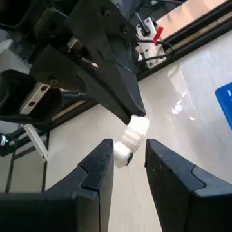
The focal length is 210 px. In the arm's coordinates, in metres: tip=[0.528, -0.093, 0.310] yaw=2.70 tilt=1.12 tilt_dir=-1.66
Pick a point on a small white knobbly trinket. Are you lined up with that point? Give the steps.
Small white knobbly trinket: at (127, 143)
Where the gripper would land if lowered straight down: (134, 150)
Offset right in the image ~ -0.003 m
Offset up in the image ~ 0.005 m
Image right, in the arm's axes = (cos(yaw), sin(yaw)) = (cos(2.70), sin(2.70)) = (-0.904, 0.427)
Image up, in the arm's axes = (-sin(yaw), cos(yaw)) = (-0.427, -0.904)
Move = offset right * image right + offset up * image up = -0.003 * (-0.904, 0.427) + 0.005 * (-0.427, -0.904) = (0.001, -0.006) m
New position = tip + move = (0.528, -0.093) + (0.001, -0.006) = (0.529, -0.099) m
Length of the move = sqrt(0.001**2 + (-0.006)**2) = 0.006 m
Lined up (within 0.02 m)? 0.006 < 0.02, so yes
